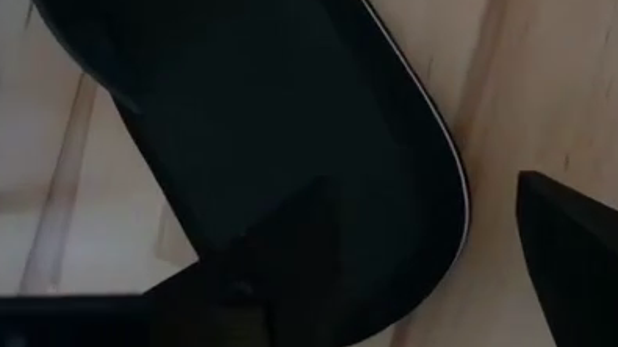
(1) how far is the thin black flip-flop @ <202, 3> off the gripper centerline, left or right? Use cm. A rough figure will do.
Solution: 7 centimeters to the left.
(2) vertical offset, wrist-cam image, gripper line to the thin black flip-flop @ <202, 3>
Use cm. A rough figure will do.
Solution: The thin black flip-flop @ <202, 3> is 3 centimeters up.
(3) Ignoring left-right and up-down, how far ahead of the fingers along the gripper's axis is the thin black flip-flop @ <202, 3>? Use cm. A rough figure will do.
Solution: The thin black flip-flop @ <202, 3> is 7 centimeters ahead.
